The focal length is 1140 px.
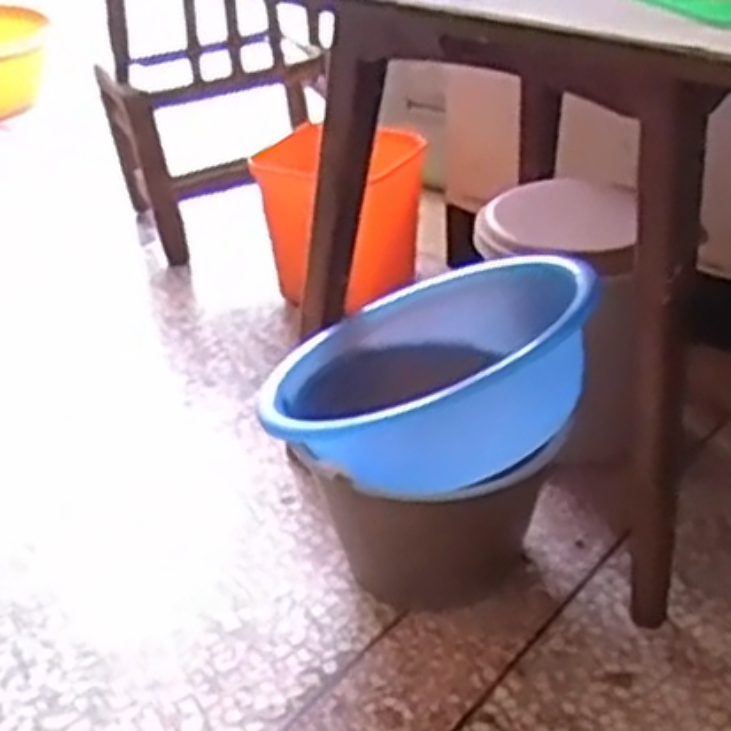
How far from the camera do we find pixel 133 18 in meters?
1.902

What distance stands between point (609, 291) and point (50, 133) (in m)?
1.744

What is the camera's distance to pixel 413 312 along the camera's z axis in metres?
1.294

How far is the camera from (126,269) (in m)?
2.057

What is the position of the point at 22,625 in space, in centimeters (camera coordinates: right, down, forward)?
(-36.9, 28.2, 125.2)

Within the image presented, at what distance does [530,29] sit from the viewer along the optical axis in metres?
0.911

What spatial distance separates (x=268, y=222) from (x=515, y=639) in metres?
0.960

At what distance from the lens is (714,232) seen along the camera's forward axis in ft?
5.014

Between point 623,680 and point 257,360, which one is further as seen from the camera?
point 257,360

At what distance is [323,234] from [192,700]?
0.544 m

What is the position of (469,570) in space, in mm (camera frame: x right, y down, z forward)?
(117, 230, 1260)

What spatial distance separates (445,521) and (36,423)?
65.8 centimetres

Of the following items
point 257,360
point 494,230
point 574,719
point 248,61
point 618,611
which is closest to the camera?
point 574,719

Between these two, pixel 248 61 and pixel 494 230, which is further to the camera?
pixel 248 61

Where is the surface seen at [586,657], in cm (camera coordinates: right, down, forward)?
(22.8, 30.1, 114.5)

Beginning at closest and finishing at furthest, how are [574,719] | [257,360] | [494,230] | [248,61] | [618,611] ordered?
[574,719] → [618,611] → [494,230] → [257,360] → [248,61]

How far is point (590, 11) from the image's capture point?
38.57 inches

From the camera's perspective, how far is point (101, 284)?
2011 millimetres

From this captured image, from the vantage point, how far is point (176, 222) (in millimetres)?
2007

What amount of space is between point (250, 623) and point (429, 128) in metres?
1.231

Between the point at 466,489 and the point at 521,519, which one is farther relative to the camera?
the point at 521,519

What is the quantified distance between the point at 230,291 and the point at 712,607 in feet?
3.638

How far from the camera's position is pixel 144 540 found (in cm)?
137.2
